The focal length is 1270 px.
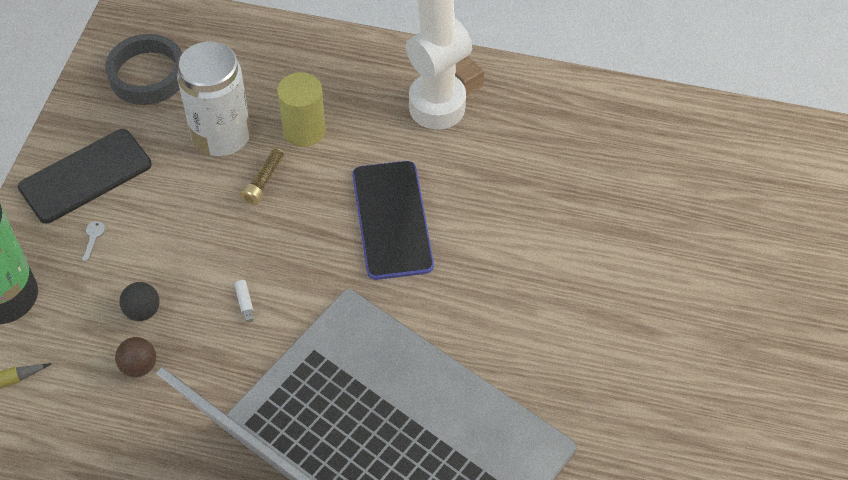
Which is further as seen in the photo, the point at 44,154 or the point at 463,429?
the point at 44,154

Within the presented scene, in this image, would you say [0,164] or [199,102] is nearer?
[199,102]

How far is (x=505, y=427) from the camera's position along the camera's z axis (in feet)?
4.324

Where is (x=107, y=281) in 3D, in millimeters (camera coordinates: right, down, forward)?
(-355, 47, 1426)

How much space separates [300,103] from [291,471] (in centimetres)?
52.2

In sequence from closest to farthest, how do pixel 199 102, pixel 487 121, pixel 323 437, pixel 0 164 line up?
pixel 323 437 < pixel 199 102 < pixel 487 121 < pixel 0 164

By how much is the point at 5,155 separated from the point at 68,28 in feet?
1.110

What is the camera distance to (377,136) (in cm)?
154.3

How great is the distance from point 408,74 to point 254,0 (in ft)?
3.854

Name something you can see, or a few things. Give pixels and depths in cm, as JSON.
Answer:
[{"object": "ball", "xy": [139, 301], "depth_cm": 136.6}]

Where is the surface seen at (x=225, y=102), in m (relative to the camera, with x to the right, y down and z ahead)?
(-0.225, -0.156, 1.443)

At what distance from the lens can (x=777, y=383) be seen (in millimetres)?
1363

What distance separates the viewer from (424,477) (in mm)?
1285

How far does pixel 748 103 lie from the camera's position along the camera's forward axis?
1578mm

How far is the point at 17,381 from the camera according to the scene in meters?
1.345

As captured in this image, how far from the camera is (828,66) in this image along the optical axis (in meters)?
2.596

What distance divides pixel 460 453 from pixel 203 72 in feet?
1.676

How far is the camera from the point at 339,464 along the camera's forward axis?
1292mm
